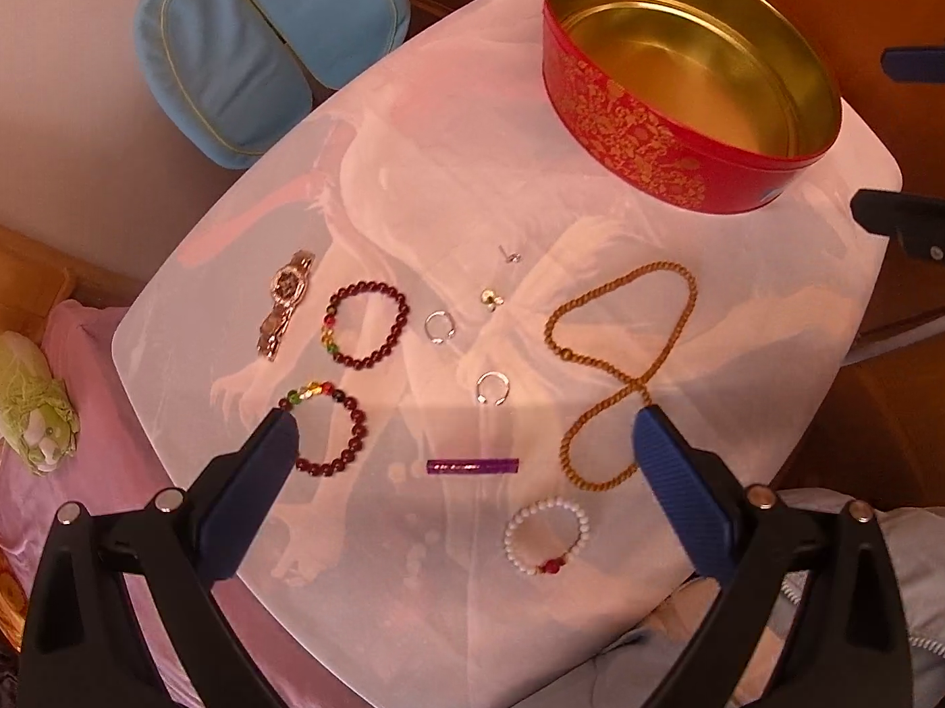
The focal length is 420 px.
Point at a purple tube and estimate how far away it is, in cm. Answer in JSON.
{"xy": [440, 466], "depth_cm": 25.1}
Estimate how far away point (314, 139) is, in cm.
32.4
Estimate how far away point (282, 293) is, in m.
0.287
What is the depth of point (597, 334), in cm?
26.8
